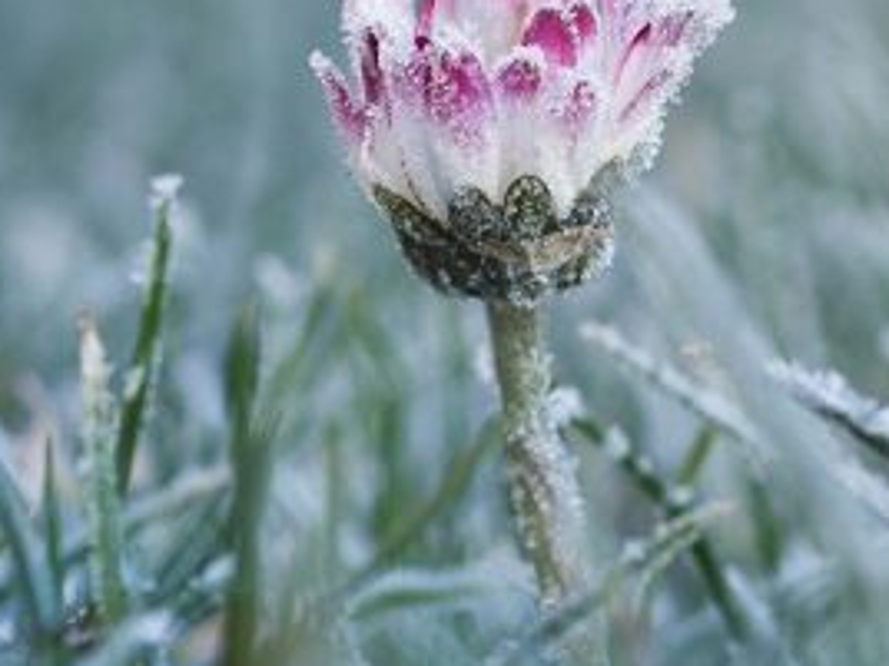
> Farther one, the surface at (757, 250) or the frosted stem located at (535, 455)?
surface at (757, 250)
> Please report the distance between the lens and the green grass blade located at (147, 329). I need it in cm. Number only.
12.0
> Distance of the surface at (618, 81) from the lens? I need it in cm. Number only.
10.8
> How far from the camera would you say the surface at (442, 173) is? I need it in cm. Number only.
10.6
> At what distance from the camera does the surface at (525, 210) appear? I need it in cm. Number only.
10.7
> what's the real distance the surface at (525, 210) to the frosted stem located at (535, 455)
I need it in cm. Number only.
0.9
